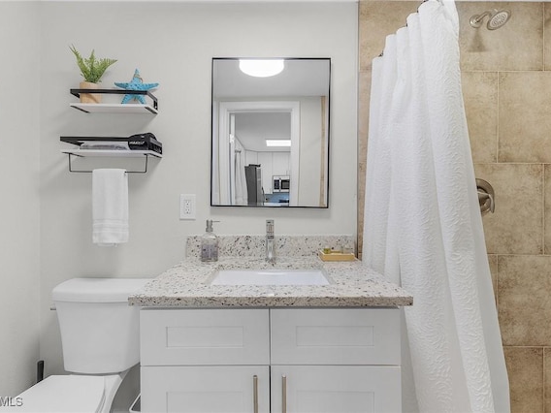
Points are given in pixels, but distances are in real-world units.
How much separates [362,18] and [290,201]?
0.95 metres

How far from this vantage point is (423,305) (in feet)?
4.19

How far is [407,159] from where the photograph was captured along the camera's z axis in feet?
4.48

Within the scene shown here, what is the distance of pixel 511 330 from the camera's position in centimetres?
182

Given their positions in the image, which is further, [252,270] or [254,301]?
[252,270]

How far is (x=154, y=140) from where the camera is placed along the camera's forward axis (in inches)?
66.8

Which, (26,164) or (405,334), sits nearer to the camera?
(405,334)

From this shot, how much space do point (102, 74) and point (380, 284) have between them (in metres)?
1.54

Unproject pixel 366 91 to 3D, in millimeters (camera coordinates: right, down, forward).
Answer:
(440, -559, 1799)

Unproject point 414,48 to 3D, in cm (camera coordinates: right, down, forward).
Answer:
(50, -57, 134)

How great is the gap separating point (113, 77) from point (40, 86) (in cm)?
37

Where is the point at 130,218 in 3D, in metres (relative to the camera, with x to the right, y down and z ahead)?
(-0.72, 0.06, 1.80)

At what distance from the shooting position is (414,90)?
133cm

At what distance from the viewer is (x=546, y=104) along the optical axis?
1.80 m

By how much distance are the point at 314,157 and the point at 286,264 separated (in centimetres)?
55

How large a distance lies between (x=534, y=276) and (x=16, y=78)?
2.61 meters

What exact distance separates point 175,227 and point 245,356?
877 millimetres

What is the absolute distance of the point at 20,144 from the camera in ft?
5.47

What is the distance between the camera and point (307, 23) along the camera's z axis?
1818 millimetres

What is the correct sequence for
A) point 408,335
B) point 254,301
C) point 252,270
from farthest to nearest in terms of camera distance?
point 252,270 → point 408,335 → point 254,301

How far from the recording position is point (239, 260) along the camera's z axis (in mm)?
1719

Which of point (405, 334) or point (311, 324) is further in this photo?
point (405, 334)

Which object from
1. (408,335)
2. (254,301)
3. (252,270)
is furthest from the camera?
(252,270)
